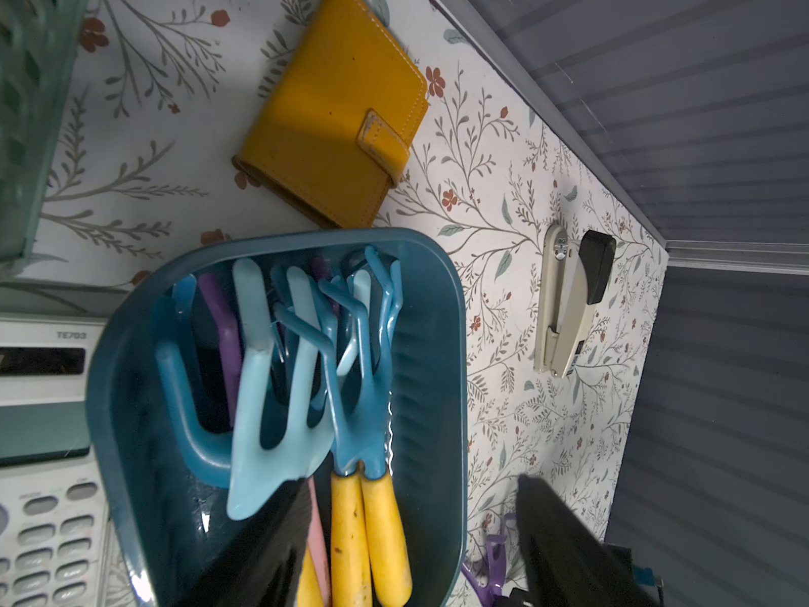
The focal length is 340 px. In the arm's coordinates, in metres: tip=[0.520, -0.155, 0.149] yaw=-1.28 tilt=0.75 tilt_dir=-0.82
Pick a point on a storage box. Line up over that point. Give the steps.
Storage box: at (449, 368)
Where the gripper would land: (300, 403)
Offset right in the image ≈ 0.093 m
Offset up in the image ≈ -0.005 m (measured parallel to the ground, though from here the point appears above the landing spot)
Image right, in the arm's axes = (cos(yaw), sin(yaw)) = (cos(-1.28), sin(-1.28)) = (0.287, -0.958)
Image up, in the arm's axes = (-sin(yaw), cos(yaw)) = (0.958, 0.287)
Move = offset right · image right + offset up · image up = 0.093 · (0.287, -0.958) + (-0.005) · (0.958, 0.287) = (0.022, -0.091) m
New position = tip + move = (0.520, -0.155) + (0.022, -0.091) = (0.542, -0.246) m
Length of the move = √(0.022² + (-0.091)²) = 0.094 m
Lined up before the move (within 0.02 m)? 0.094 ≥ 0.02, so no
